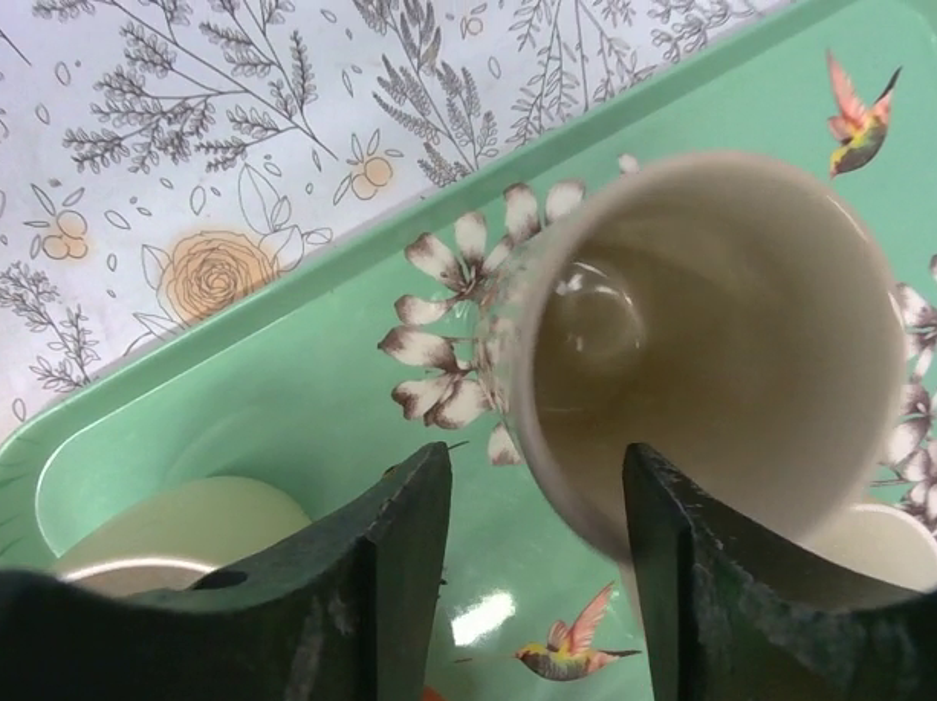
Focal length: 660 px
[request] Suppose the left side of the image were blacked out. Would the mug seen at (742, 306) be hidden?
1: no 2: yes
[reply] 1: no
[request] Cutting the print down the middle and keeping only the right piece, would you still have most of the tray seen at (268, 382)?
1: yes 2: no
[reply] 2: no
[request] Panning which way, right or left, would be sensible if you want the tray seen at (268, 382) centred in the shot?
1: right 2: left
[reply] 2: left
